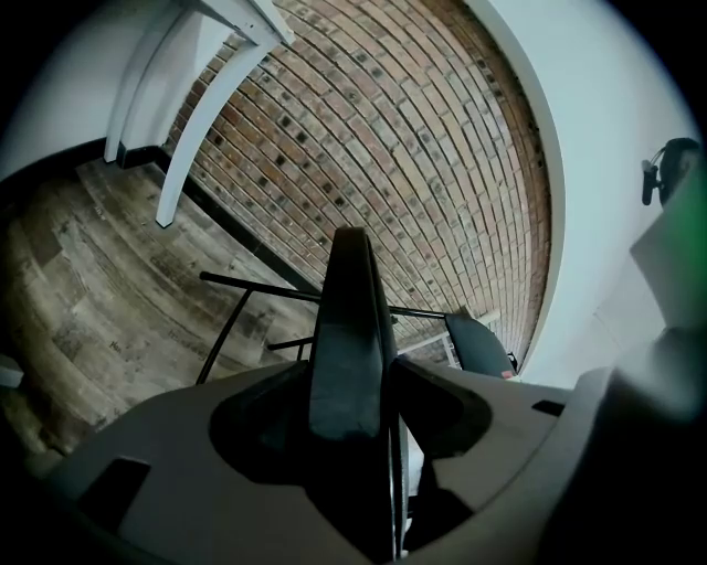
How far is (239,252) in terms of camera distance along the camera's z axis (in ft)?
2.249

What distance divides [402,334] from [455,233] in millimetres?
811

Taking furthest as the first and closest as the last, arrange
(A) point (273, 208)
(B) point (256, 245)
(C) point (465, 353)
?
(B) point (256, 245) > (A) point (273, 208) > (C) point (465, 353)

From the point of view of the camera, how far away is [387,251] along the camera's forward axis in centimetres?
75.3

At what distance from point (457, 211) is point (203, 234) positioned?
1.098 metres

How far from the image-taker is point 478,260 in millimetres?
774

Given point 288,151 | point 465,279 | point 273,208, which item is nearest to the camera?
point 288,151

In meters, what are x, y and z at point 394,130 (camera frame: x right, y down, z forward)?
(0.145, -0.518, 0.447)

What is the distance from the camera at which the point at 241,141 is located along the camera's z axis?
17.56 inches

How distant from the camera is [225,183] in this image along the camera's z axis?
1.780 ft

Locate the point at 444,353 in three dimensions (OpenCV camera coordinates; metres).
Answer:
(0.884, 0.698, 1.413)

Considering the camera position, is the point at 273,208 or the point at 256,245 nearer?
the point at 273,208

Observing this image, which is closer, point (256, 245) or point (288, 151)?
point (288, 151)

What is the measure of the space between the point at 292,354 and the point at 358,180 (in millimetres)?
753

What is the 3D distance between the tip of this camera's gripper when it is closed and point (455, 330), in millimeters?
433

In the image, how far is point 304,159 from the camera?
511mm

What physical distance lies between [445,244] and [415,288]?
0.958ft

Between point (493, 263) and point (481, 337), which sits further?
point (493, 263)

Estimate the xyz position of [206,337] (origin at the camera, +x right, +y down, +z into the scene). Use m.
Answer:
(-0.476, 0.181, 0.423)

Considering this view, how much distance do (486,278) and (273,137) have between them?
126.4 centimetres

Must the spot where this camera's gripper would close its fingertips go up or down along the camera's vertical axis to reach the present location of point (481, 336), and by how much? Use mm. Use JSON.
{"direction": "down", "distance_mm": 109}

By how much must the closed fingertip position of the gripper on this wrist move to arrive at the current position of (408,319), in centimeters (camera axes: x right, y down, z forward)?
(36.5, 20.4, 96.5)

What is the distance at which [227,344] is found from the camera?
1.540 ft

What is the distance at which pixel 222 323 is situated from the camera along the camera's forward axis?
49.0 centimetres

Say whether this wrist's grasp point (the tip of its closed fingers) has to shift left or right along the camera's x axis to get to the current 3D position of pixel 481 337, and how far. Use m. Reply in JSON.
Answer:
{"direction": "right", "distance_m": 0.370}

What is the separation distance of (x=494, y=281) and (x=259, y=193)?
135.1 centimetres

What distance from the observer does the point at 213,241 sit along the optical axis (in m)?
0.593
